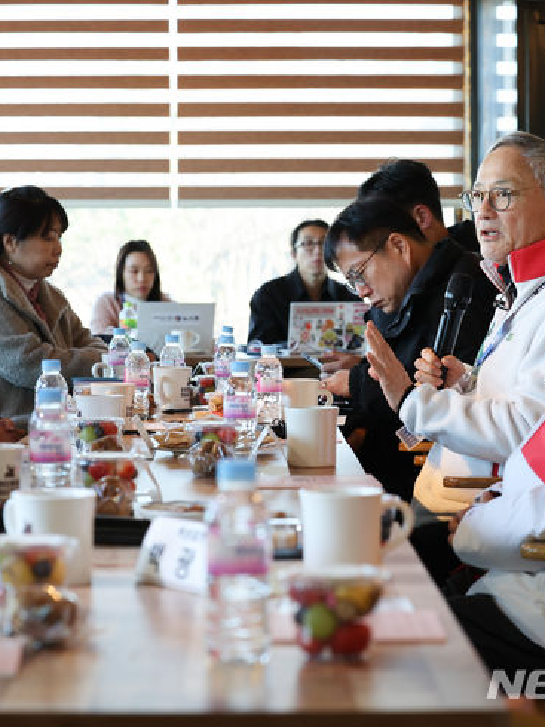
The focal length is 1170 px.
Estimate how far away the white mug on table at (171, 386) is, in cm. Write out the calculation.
Endpoints: (171, 366), (171, 410)
Physical span ≈ 13.3 cm
Apparent span = 410 - 366 = 44 px
Distance = focal length * physical span / apparent span = 1170 * 13.3 / 44 = 353.7 cm
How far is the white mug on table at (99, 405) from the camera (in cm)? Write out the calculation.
Endpoints: (76, 406), (125, 406)
Physical span ≈ 11.4 cm
Apparent span = 125 - 76 = 49 px
Distance = focal length * physical span / apparent span = 1170 * 11.4 / 49 = 272.2 cm
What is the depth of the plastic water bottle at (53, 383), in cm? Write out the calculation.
Endpoints: (43, 359), (74, 415)
Physical span ≈ 16.8 cm
Apparent span = sqrt((74 - 43)^2 + (415 - 359)^2) = 64 px
Distance = focal length * physical span / apparent span = 1170 * 16.8 / 64 = 307.1 cm
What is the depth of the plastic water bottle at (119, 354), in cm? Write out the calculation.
Endpoints: (122, 328), (113, 379)
Physical span ≈ 19.4 cm
Apparent span = sqrt((122 - 113)^2 + (379 - 328)^2) = 52 px
Distance = focal length * physical span / apparent span = 1170 * 19.4 / 52 = 436.5 cm
